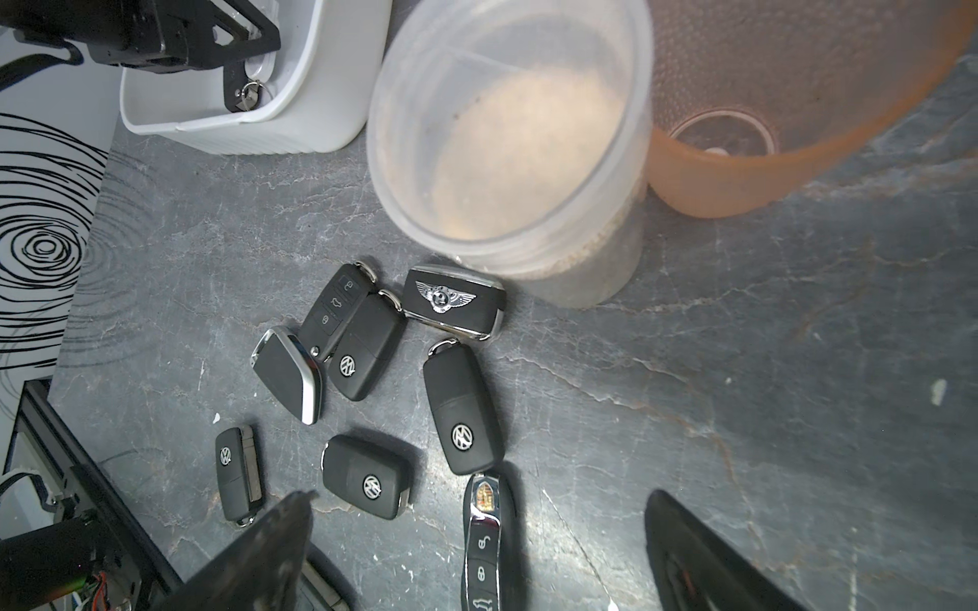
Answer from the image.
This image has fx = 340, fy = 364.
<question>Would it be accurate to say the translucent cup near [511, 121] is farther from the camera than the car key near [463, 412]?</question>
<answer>No.</answer>
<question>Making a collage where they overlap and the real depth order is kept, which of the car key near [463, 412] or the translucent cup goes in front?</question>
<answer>The translucent cup.</answer>
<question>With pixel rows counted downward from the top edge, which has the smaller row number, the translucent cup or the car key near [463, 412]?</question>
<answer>The translucent cup.</answer>
